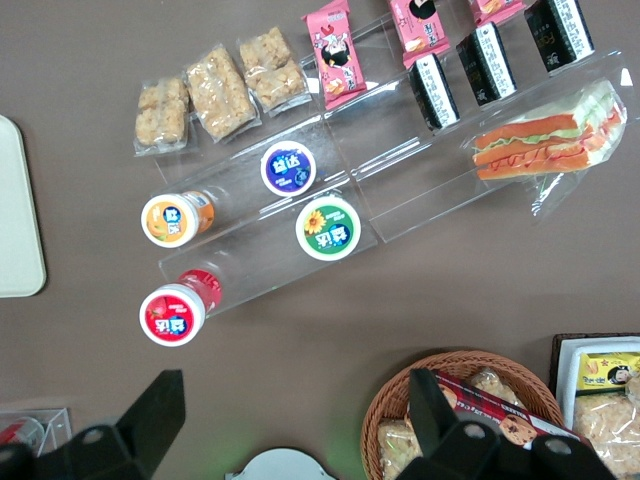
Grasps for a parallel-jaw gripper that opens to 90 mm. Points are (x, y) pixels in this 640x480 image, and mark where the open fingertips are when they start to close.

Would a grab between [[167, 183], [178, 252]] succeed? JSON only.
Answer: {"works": true}

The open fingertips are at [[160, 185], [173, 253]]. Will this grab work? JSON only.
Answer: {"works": true}

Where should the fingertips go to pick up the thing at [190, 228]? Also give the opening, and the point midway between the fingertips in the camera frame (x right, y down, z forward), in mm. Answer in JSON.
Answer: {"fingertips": [[168, 185], [190, 251]], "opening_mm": 75, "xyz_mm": [-158, -24, 418]}

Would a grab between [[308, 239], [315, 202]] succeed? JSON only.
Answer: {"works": false, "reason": "too_narrow"}

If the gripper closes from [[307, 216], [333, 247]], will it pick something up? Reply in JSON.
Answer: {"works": false, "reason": "too_narrow"}

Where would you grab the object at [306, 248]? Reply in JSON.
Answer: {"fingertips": [[287, 221], [368, 226]]}

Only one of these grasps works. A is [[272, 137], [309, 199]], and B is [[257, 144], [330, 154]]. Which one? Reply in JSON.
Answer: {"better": "B", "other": "blocked"}

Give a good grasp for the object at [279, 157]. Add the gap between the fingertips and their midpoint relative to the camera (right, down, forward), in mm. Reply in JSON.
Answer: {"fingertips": [[256, 177], [326, 159]], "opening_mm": 76, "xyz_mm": [-35, -76, 410]}

